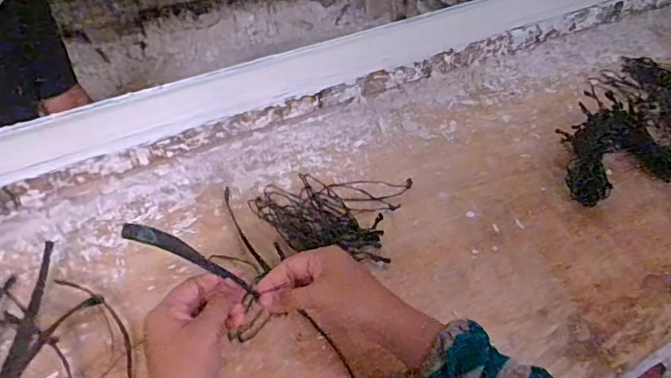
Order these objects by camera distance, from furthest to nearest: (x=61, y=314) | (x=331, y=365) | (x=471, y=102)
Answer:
(x=471, y=102), (x=61, y=314), (x=331, y=365)

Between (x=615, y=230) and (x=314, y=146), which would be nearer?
(x=615, y=230)

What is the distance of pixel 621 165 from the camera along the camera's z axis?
63.0 cm

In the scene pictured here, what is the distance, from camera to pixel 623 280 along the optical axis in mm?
526

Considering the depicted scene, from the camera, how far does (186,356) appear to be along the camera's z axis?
1.351ft

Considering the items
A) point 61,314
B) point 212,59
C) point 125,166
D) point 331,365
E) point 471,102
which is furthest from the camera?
point 212,59

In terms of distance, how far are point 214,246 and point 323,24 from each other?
2169mm

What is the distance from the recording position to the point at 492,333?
49.9cm

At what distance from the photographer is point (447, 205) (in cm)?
61.4

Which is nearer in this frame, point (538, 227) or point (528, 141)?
point (538, 227)

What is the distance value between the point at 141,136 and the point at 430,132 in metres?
0.370

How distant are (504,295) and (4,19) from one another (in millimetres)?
1118

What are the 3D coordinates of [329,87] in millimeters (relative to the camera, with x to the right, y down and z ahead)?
(-7, -140, 704)

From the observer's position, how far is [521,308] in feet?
1.688

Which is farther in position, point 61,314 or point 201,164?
point 201,164

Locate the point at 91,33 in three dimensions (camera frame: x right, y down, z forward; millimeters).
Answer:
(-1032, -668, 2290)

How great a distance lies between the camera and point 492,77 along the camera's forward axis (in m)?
0.785

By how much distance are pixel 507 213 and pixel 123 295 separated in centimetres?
42.6

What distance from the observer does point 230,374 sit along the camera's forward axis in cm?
47.9

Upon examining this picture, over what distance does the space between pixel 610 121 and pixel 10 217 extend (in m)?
0.734

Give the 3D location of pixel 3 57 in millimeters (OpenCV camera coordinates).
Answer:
(-676, -271, 1120)

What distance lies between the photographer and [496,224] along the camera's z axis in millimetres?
588

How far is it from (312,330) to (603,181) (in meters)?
0.378
